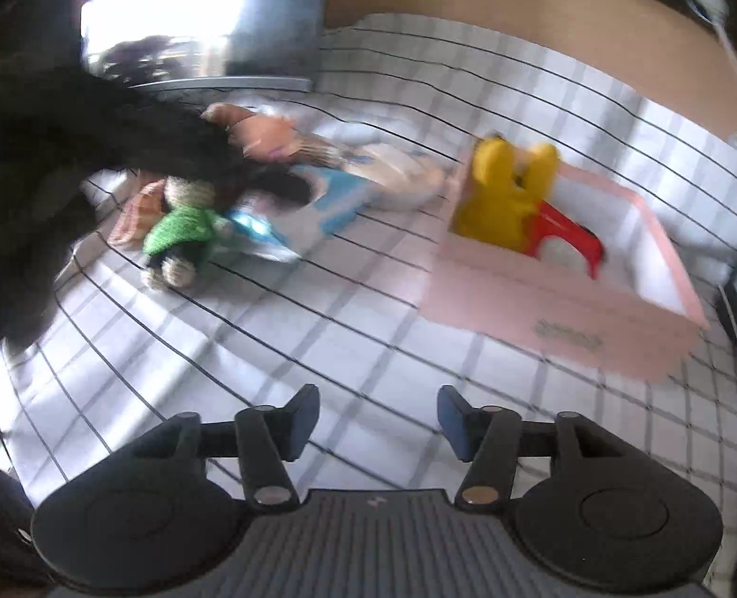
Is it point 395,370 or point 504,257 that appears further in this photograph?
point 395,370

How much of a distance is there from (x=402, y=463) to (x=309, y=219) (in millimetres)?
181

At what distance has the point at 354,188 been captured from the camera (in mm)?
285

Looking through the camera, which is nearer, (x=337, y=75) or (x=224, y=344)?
(x=224, y=344)

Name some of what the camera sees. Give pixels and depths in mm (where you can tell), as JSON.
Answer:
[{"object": "checked cloth", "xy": [325, 345], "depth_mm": 228}, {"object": "green-clad plush doll", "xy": [183, 232], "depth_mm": 234}, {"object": "blue-white packet", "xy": [320, 203]}, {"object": "box", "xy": [561, 312], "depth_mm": 180}]

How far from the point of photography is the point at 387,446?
0.598ft

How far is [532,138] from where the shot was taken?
333 mm

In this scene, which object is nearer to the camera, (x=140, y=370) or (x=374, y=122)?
(x=140, y=370)

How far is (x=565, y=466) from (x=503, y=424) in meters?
0.026

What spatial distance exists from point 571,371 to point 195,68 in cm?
54.2

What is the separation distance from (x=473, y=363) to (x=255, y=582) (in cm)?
20.6

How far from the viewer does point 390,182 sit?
0.957 ft

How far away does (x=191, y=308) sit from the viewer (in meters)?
0.247

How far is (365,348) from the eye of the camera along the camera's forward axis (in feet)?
0.748

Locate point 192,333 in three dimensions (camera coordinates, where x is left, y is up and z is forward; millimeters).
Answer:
(128, -24, 230)

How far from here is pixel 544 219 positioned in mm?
257

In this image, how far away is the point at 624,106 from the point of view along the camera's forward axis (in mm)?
265

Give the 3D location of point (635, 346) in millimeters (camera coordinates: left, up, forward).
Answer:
(-170, -29, 174)
